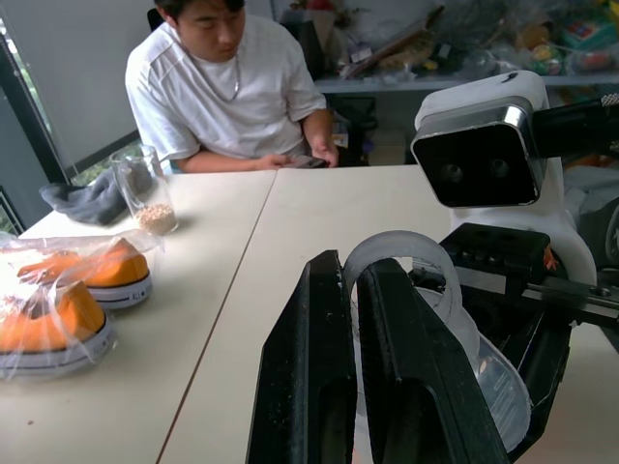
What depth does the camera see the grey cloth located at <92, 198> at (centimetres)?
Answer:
About 60.6 centimetres from the camera.
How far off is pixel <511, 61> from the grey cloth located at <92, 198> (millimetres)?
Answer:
roughly 1400 millimetres
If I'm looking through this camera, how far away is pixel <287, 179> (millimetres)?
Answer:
Its depth is about 687 millimetres.
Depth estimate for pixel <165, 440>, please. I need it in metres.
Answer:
Roughly 0.294 metres from the viewpoint.
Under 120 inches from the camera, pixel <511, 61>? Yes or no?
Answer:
Yes
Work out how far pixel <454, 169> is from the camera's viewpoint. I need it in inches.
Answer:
Close to 5.6 inches.
